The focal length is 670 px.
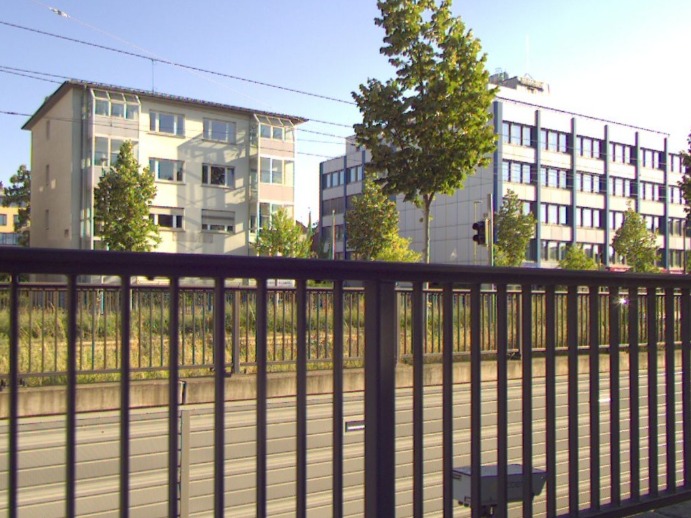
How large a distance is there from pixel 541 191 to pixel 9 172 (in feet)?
174

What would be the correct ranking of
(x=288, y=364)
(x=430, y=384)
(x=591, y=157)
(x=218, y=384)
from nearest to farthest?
(x=218, y=384), (x=288, y=364), (x=430, y=384), (x=591, y=157)

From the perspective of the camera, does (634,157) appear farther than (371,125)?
Yes

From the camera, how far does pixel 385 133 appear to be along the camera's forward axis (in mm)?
11779

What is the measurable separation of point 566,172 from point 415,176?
6051cm

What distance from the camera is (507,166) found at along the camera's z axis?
6301 centimetres

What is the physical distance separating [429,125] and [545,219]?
56.6 meters

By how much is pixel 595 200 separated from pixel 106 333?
62268 millimetres

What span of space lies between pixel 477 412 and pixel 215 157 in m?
38.1

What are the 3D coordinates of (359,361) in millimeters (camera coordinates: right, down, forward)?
(163, 1284, 8811)

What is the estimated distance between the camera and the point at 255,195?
45621 mm

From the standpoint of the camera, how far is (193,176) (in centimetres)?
4419

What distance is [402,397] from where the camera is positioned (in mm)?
8970

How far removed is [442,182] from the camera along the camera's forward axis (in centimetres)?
1079

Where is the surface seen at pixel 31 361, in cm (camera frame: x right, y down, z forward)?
(-351, 111, 710)

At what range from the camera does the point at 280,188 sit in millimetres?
46855

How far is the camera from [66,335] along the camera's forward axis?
15.8m

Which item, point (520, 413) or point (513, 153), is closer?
point (520, 413)

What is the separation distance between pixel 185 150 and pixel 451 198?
29594 millimetres

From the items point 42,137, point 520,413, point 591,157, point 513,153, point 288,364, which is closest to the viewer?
point 288,364

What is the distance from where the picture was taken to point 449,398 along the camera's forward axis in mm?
9487

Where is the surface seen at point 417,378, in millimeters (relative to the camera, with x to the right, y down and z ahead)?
(925, 1518, 8986)

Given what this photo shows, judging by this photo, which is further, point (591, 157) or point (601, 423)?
point (591, 157)
